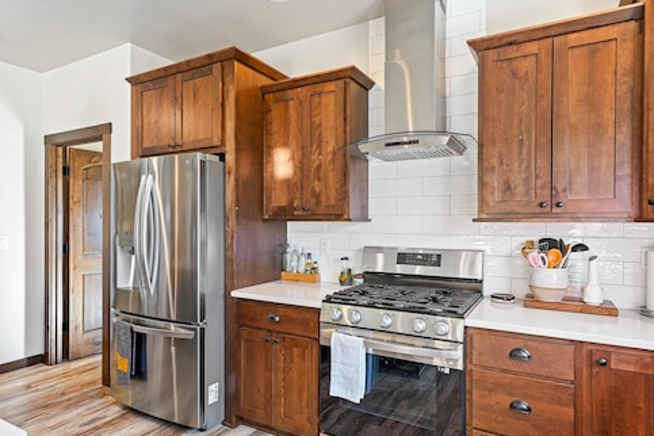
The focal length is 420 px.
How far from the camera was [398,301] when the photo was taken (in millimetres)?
2204

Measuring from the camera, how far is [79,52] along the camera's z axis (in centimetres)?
349

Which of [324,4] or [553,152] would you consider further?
[324,4]

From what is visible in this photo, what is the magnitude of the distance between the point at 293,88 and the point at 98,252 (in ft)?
8.85

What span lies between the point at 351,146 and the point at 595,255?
4.82 feet

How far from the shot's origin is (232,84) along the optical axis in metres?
2.76

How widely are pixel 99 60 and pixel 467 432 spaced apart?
151 inches

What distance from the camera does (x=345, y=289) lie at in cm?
266

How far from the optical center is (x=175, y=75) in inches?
118

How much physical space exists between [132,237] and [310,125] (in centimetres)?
143

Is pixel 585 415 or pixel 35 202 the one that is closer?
pixel 585 415

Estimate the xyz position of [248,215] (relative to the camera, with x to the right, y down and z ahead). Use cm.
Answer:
(-54, -1, 287)

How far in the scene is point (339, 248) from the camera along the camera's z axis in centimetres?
304

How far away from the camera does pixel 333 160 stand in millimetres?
2712

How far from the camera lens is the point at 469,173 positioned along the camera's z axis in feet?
8.48

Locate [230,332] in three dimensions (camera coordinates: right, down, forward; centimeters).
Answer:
(-63, 75, 270)

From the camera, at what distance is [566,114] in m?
2.05

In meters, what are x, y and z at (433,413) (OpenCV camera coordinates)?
(0.51, 0.94, 1.98)

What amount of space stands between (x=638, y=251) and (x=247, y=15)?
278cm

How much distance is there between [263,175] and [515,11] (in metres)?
1.88

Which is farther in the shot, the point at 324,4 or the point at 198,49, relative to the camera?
the point at 198,49

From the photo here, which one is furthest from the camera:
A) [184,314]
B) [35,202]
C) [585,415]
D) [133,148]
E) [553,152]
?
[35,202]

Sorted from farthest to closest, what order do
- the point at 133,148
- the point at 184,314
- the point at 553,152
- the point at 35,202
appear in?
the point at 35,202
the point at 133,148
the point at 184,314
the point at 553,152
